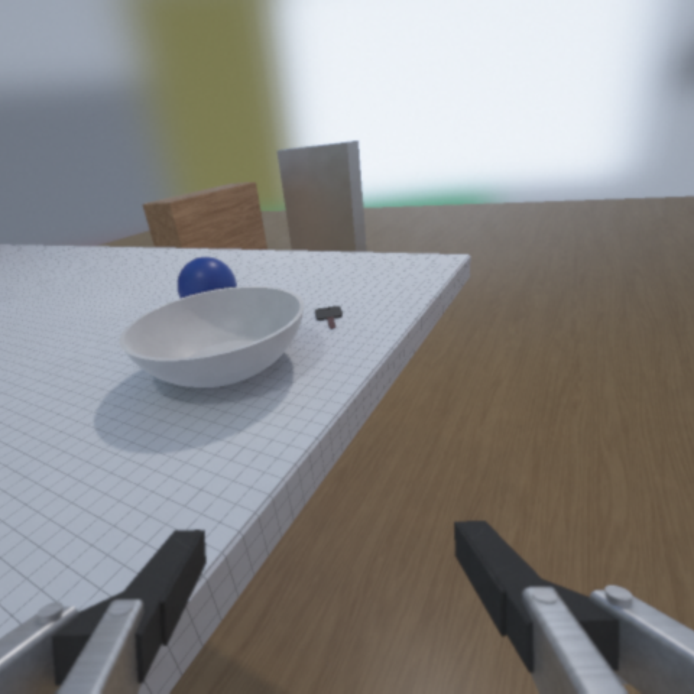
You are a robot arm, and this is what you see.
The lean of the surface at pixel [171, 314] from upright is 22 degrees.
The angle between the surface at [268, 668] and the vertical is 90 degrees.
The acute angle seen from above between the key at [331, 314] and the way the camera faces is 5 degrees.
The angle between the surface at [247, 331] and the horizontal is 38 degrees.
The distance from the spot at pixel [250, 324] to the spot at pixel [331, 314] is 7.3 cm.
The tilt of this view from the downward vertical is 63 degrees.
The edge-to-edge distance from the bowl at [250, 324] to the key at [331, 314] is 4.0 cm.
